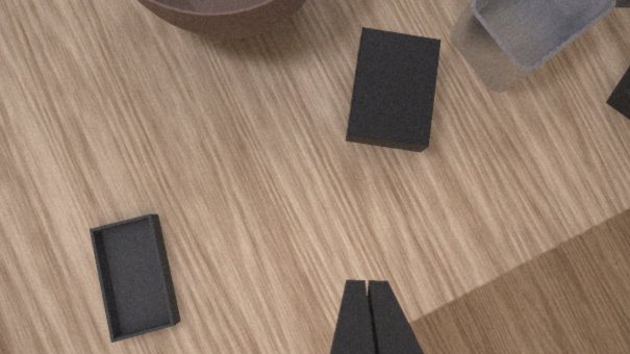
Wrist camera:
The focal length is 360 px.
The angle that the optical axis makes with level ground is 82°.
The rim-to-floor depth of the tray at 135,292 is 1 centimetre.
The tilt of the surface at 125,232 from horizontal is 0°.
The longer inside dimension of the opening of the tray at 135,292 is 8 centimetres.
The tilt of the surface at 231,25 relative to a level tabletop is 86°.
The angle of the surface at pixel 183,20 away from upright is 3°.
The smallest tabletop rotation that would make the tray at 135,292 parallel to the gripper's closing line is 74°.
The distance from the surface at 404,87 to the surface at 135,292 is 26 centimetres.
